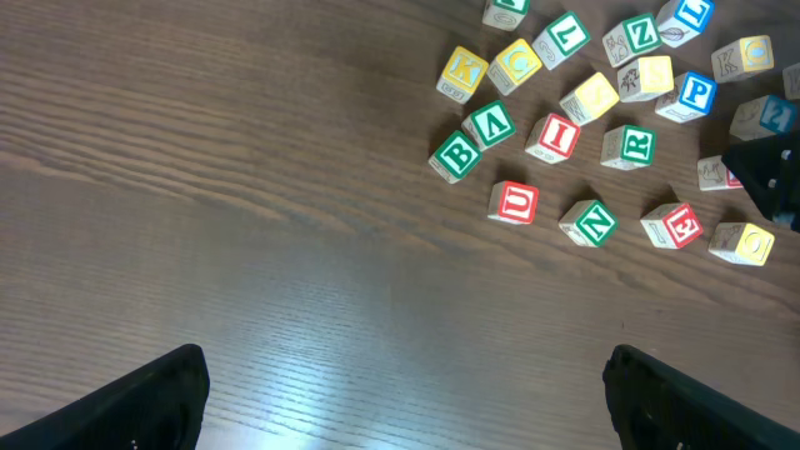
Quick one: in the image, is the block located at x=743, y=243 right of the cube located at x=565, y=36 or left of it?
=> Right
Which way, up or down in the image, would the block located at x=743, y=243 have to slide to end up at the cube located at x=565, y=36?
=> Up
